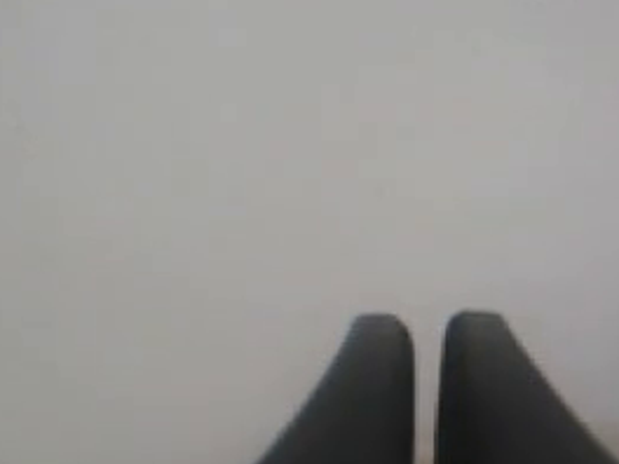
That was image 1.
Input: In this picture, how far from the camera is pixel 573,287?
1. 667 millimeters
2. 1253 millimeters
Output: 1. 667 millimeters
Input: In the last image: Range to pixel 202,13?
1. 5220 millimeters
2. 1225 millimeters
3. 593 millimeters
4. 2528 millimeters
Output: 3. 593 millimeters
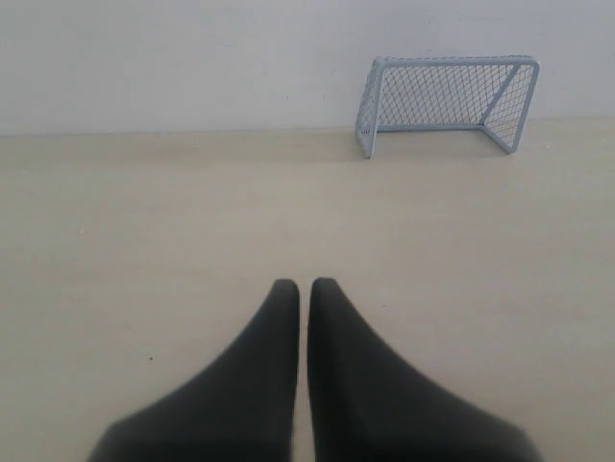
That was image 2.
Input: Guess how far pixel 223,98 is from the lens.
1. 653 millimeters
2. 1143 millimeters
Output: 1. 653 millimeters
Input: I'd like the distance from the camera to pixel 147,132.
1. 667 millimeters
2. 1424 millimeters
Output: 1. 667 millimeters
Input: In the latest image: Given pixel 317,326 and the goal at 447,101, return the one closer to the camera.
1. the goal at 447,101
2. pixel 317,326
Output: 2. pixel 317,326
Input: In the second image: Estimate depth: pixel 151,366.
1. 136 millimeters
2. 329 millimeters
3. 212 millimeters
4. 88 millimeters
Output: 2. 329 millimeters
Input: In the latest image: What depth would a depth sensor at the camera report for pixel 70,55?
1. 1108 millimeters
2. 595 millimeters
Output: 2. 595 millimeters
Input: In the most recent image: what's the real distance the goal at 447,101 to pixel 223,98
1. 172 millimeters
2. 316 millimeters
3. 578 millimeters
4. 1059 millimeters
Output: 2. 316 millimeters
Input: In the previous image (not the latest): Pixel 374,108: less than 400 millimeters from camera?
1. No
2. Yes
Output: 1. No
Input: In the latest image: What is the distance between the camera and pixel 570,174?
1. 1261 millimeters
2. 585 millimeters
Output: 2. 585 millimeters
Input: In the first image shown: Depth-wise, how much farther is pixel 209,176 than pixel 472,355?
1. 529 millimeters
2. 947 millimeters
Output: 1. 529 millimeters
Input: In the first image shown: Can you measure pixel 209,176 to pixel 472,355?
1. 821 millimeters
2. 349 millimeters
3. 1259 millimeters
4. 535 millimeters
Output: 4. 535 millimeters
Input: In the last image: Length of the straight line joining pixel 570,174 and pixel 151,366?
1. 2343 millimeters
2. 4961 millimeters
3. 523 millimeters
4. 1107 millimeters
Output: 3. 523 millimeters
